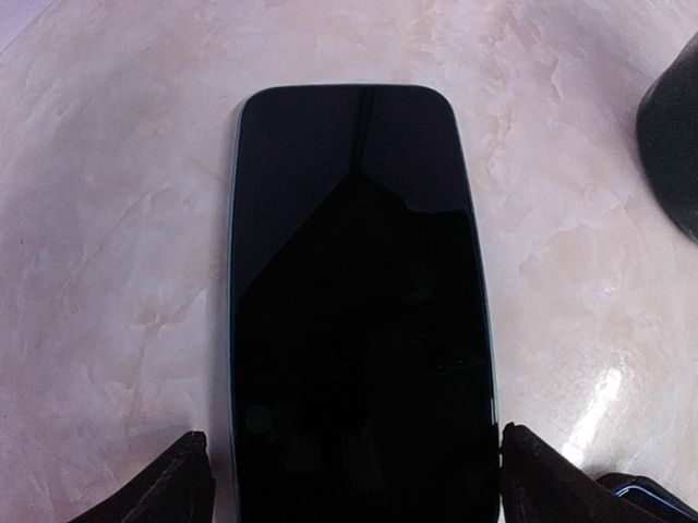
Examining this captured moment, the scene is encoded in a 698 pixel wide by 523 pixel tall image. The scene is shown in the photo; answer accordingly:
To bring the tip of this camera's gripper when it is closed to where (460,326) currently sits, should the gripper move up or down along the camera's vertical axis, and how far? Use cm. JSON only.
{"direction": "up", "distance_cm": 3.3}

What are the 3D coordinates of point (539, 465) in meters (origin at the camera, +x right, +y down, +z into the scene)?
(0.043, 0.046, 0.072)

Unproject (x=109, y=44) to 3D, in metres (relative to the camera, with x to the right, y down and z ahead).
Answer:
(-0.112, -0.101, 0.134)

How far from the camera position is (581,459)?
0.323 ft

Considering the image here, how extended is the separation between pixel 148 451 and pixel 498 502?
10.5 centimetres

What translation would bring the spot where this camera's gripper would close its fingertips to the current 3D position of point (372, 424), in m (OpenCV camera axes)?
(0.005, -0.008, 0.001)

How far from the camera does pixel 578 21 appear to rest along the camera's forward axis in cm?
14.8

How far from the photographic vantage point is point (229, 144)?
12.1cm

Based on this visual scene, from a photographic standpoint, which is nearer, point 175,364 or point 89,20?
point 175,364

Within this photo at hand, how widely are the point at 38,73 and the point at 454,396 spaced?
8.96 inches

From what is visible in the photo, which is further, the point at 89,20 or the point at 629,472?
the point at 89,20

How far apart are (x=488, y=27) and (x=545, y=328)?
0.420 ft

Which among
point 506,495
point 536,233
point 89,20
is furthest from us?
point 89,20

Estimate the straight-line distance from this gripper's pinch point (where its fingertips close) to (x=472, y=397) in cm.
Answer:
3.5

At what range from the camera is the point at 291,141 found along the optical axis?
0.375ft

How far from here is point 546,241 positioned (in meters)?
0.116

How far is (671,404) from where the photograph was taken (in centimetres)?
10.2

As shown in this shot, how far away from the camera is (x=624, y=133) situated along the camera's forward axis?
0.130 metres

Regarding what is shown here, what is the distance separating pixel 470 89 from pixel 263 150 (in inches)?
3.14

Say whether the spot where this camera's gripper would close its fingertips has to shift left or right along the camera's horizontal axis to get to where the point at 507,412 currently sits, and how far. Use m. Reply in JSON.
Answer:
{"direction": "right", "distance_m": 0.046}

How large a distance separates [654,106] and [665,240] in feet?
0.180

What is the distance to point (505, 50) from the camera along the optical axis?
0.450ft

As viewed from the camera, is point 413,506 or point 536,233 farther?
point 536,233

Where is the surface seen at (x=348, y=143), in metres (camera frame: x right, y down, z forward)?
(-0.001, -0.036, 0.114)

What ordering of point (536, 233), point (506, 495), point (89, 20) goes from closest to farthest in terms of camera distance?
point (506, 495)
point (536, 233)
point (89, 20)

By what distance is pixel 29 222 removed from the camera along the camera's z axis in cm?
11.2

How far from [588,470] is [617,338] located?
1.81 inches
